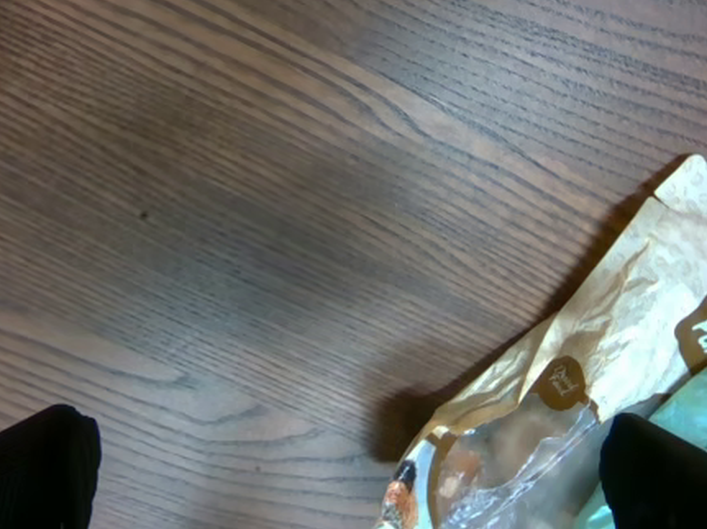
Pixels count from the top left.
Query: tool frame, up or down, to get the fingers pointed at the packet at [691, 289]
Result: down
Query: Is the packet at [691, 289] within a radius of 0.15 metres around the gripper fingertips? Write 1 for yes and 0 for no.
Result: 0
